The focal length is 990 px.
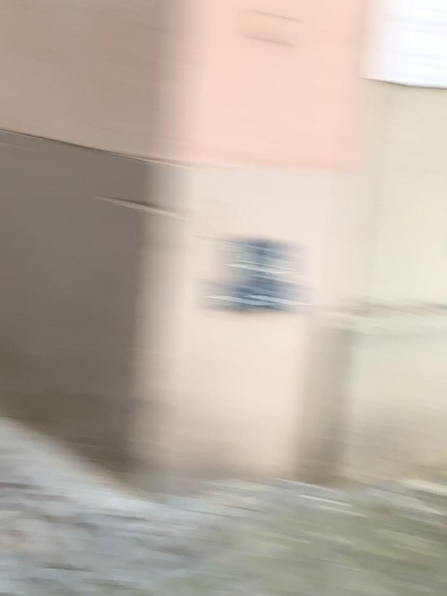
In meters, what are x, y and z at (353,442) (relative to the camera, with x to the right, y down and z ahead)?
(0.37, 0.41, 2.86)

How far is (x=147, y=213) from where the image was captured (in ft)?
8.63

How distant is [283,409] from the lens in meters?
2.81

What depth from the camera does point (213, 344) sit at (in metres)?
2.80

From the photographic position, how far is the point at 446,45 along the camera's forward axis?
2.72 metres

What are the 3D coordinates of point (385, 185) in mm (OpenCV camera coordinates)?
(469, -324, 2839)

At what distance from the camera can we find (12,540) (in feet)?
8.04

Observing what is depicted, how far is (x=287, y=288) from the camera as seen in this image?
2.76 metres

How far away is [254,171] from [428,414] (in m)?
0.87

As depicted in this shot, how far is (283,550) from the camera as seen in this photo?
8.19ft

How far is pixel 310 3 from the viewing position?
2.57m

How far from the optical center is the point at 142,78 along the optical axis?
2.53m

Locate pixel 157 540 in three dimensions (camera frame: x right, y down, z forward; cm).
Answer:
(-16, 60, 250)
